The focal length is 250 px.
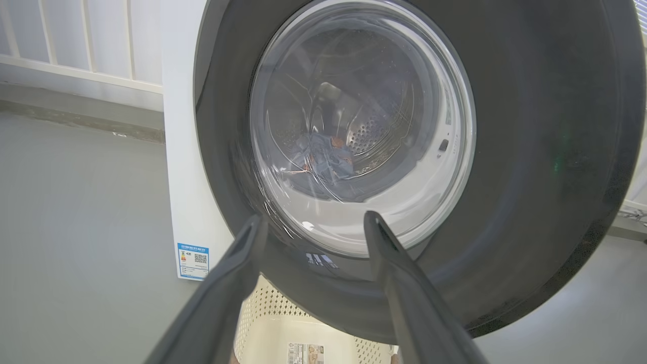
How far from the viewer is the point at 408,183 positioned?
1.494ft

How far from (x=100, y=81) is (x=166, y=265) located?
877 millimetres

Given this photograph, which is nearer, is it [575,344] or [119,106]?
[575,344]

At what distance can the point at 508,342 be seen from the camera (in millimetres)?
595

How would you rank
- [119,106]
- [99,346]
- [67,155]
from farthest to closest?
[119,106] → [67,155] → [99,346]

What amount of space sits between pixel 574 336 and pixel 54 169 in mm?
1687

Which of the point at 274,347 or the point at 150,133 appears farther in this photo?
the point at 150,133

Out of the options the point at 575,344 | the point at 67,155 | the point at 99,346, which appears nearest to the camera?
the point at 99,346

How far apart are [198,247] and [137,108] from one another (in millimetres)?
938

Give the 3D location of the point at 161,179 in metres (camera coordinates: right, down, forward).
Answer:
(-0.575, 0.010, 0.869)

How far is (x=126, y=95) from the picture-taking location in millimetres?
1050

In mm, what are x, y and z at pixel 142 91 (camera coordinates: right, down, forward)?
(-781, -370, 1046)

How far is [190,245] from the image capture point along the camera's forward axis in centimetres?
49.4

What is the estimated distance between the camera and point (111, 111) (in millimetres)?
1016

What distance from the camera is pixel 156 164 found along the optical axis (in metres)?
0.940

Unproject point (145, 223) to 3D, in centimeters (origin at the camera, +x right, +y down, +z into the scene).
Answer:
(-50.0, 13.2, 68.4)

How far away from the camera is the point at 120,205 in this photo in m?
0.720

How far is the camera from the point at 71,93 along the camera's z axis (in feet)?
3.440

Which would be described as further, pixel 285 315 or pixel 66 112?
pixel 66 112

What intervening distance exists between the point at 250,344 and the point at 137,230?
44.4 cm

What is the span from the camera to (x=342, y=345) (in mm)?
511

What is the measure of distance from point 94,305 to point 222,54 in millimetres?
550

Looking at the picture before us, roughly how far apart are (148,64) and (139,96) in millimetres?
187
